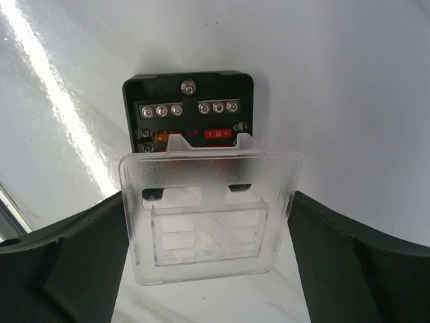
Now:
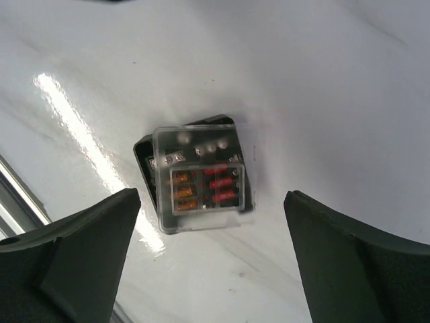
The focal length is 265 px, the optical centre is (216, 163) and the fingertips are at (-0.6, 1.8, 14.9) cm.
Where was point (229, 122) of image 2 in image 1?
[247, 81]
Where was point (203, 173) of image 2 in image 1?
[202, 135]
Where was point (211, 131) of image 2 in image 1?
[222, 88]
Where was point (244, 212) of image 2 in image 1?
[236, 189]
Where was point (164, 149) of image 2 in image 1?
[160, 96]
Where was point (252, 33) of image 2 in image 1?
out of view
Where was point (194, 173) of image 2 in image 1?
[191, 134]
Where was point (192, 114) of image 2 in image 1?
[198, 63]
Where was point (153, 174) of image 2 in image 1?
[141, 124]
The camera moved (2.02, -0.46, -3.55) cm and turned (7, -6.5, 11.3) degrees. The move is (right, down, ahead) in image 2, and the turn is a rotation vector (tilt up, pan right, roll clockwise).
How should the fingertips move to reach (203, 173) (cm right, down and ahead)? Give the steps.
Same point in image 1: (202, 135)
Lens distortion: small
Without the rotation = (202, 135) rotated by (-7, 6.5, -11.3) degrees = (230, 168)
Disparity in x = 230 - 203 = 27 px
Pixels from centre = 230 - 216 = 14 px
Depth = (focal length · move right - pixels from centre · move ahead) / disparity = (265 · 2.02 - 14 · (-3.55)) / 27 = (535.3 - (-49.7)) / 27 = 585 / 27 = 21.7 cm
Right of the camera = (x - centre x) · depth / focal length = (203 - 216) · 21.7 / 265 = -1.1 cm
Down from the camera = (y - centre y) · depth / focal length = (173 - 163) · 21.7 / 265 = 0.8 cm
From the fingertips = (right, down, depth) - fingertips = (-1.1, 0.8, 21.7) - (-0.6, 1.8, 14.9) = (-0.5, -1.0, 6.8) cm
Between the fingers? no
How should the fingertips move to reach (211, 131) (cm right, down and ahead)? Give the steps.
Same point in image 1: (222, 88)
Lens distortion: small
Without the rotation = (222, 88) rotated by (-7, 6.5, -11.3) degrees = (240, 119)
Disparity in x = 240 - 211 = 29 px
Pixels from centre = 240 - 216 = 24 px
Depth = (focal length · move right - pixels from centre · move ahead) / disparity = (265 · 2.02 - 24 · (-3.55)) / 29 = (535.3 - (-85.2)) / 29 = 620.5 / 29 = 21.4 cm
Right of the camera = (x - centre x) · depth / focal length = (211 - 216) · 21.4 / 265 = -0.4 cm
Down from the camera = (y - centre y) · depth / focal length = (131 - 163) · 21.4 / 265 = -2.6 cm
From the fingertips = (right, down, depth) - fingertips = (-0.4, -2.6, 21.4) - (-0.6, 1.8, 14.9) = (0.2, -4.4, 6.5) cm
Between the fingers? no
